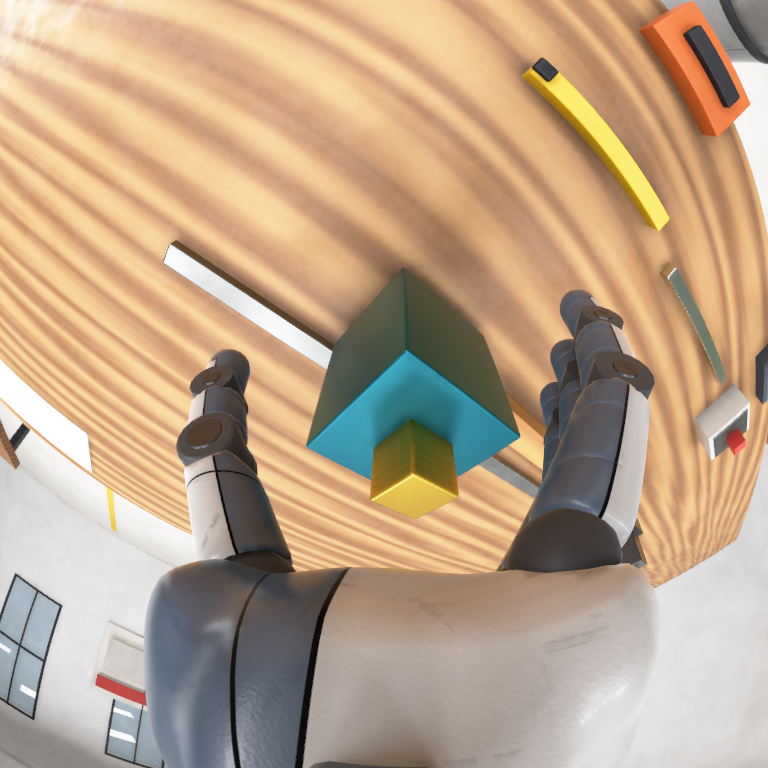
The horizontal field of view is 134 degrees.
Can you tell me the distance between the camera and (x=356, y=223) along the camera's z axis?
0.25 m

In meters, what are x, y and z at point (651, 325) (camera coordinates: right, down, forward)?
(0.305, -0.067, 0.283)

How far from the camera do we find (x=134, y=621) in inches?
116.14

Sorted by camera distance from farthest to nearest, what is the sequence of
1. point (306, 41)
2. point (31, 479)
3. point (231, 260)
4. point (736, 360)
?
1. point (31, 479)
2. point (736, 360)
3. point (231, 260)
4. point (306, 41)

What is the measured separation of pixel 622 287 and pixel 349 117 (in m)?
0.29

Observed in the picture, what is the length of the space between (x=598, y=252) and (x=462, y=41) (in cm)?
21.8

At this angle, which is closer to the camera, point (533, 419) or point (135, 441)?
point (533, 419)

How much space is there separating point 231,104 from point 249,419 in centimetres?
35.4

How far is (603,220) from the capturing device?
0.733ft

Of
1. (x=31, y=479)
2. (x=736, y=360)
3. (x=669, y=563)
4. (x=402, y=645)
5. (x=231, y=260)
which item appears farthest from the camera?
(x=31, y=479)

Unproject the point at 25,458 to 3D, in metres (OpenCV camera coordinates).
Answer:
(-5.107, 1.061, 2.560)

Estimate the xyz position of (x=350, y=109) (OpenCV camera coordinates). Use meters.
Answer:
(-0.025, -0.207, 0.186)

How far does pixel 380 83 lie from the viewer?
0.17 meters

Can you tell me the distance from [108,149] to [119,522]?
489.9 cm

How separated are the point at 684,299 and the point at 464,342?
0.898 ft

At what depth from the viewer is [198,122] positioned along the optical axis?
18.2 cm

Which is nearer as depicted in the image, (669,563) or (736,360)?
(736,360)

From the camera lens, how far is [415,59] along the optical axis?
157mm

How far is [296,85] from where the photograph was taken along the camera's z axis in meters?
0.17

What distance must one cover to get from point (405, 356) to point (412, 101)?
0.651 feet

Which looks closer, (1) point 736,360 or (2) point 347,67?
(2) point 347,67

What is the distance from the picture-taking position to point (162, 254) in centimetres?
25.8

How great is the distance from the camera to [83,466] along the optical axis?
1.795ft
